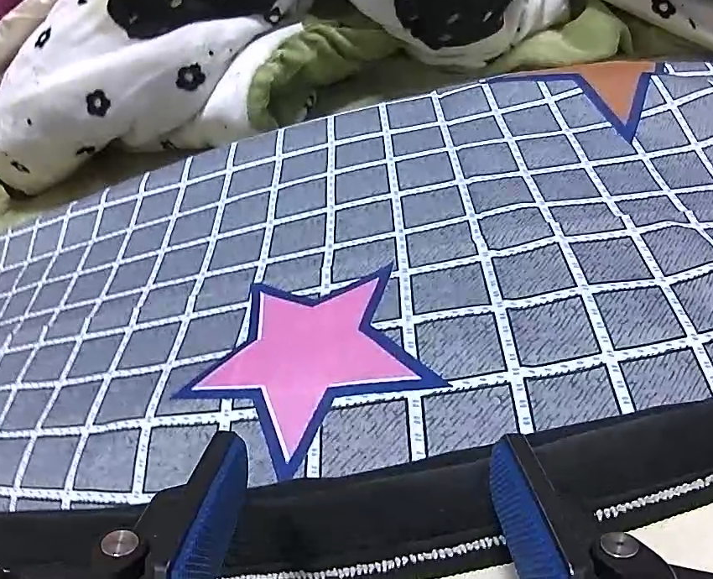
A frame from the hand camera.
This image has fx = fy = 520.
Say the depth of the bunched white floral quilt located at 190,75. Measure in inches.
approximately 16.7 inches
How far from the grey checked sheet located at 527,242 is the bunched white floral quilt located at 190,75? Measure in inches.
approximately 13.3 inches
Camera-to-grey checked sheet located at 527,242 range? Measure in inches.
approximately 10.2 inches
dist the spot at pixel 273,411 to the spot at pixel 87,20? Measure in inches.
approximately 17.2 inches
I'd like to know the distance between the spot at pixel 234,150 and the spot at pixel 635,305. Measure in inches.
approximately 13.0 inches
I need to know which of the spot at pixel 273,411 and the spot at pixel 87,20 is farther from the camera.
the spot at pixel 87,20
From where this photo was taken, how far away is the spot at pixel 234,150? Measure in inches.
approximately 16.4 inches
